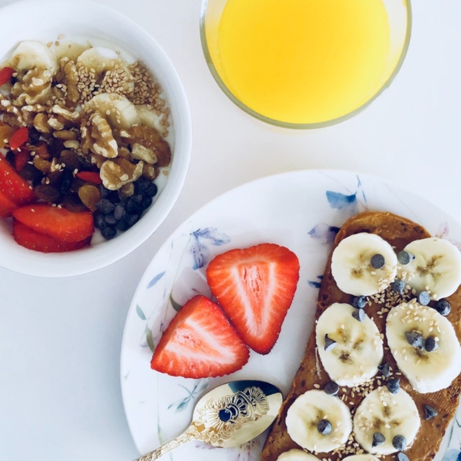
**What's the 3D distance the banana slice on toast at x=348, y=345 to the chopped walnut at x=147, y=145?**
around 115mm

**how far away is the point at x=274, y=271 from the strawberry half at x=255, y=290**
around 12mm

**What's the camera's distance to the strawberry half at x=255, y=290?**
around 353mm

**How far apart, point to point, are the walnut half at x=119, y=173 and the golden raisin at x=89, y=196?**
around 16mm

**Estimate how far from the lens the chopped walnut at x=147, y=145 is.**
around 334mm

